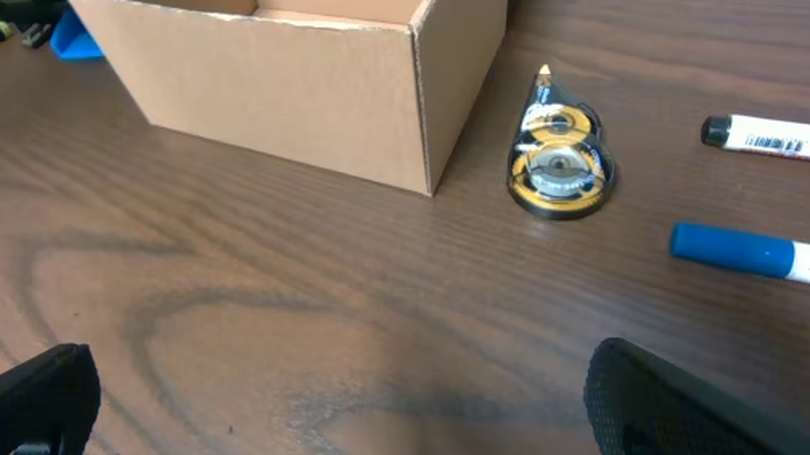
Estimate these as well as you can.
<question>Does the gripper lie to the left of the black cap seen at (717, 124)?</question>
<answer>Yes</answer>
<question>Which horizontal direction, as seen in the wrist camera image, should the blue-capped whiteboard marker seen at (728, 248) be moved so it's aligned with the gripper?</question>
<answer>Left</answer>
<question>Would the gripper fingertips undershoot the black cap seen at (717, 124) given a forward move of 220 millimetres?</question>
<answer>No</answer>
